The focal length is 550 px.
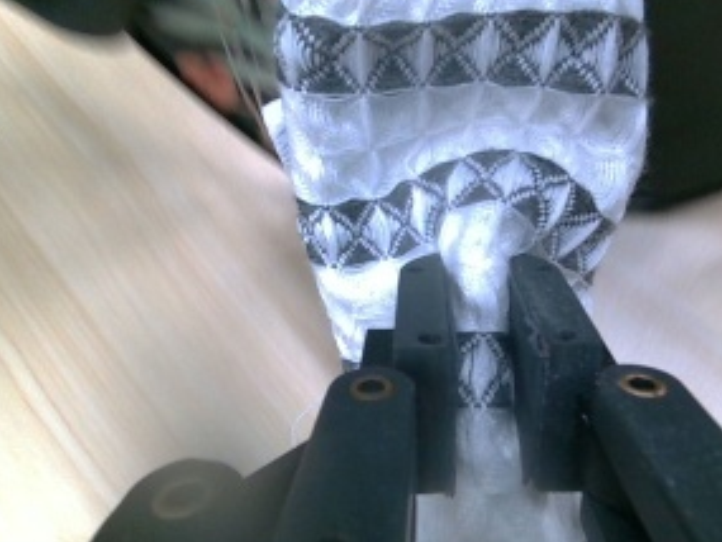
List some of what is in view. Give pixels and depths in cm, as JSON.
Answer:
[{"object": "cloth", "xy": [462, 127], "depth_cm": 9.8}]

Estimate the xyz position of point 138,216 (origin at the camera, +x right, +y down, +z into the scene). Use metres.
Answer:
(-0.070, -0.018, 0.186)

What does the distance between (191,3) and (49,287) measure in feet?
0.345

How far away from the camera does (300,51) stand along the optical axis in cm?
9.0

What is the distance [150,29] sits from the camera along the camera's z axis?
129 millimetres

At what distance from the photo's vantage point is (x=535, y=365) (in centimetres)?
7.6

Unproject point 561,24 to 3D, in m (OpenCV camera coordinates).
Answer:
(0.033, -0.040, 0.086)

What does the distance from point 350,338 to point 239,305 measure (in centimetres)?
7.1

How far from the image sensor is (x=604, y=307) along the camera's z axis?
14.5cm

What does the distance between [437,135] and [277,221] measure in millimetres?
86

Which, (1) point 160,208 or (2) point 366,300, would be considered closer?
(2) point 366,300

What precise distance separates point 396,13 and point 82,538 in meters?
0.150

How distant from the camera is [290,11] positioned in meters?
0.089

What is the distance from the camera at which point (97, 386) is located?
6.58 inches

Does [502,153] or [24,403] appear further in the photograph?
[24,403]

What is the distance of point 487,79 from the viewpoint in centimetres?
9.2

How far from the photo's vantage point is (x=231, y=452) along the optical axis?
0.152 m
